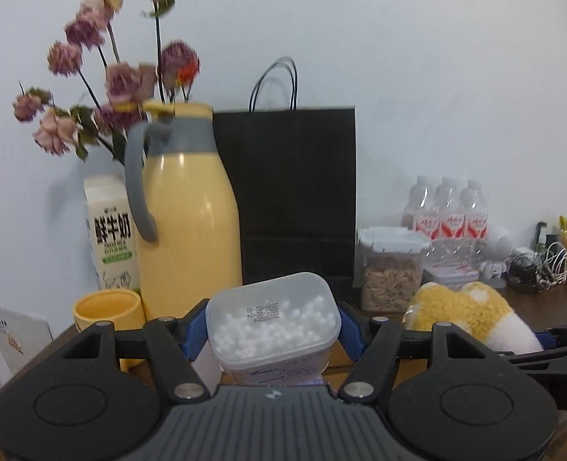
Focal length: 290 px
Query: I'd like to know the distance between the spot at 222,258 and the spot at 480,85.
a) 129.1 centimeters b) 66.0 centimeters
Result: b
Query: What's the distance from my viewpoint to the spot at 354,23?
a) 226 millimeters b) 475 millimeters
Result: b
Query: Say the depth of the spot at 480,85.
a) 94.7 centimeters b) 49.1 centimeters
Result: b
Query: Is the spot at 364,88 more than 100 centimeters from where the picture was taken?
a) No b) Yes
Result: a
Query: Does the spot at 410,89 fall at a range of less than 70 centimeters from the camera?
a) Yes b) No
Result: a
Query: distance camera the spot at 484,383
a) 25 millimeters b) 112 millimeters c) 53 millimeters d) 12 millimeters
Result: c
